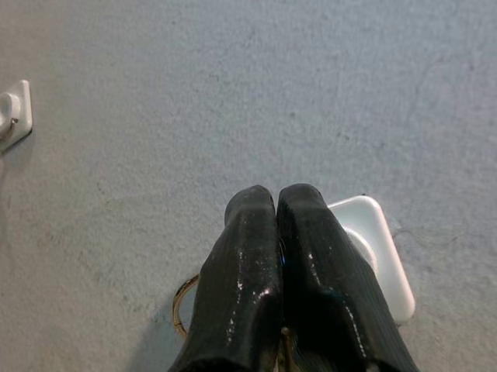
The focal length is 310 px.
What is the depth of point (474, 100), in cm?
10.4
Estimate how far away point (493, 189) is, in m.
0.10
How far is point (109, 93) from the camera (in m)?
0.20
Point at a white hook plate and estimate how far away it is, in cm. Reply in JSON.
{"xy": [377, 256], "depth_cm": 10.5}
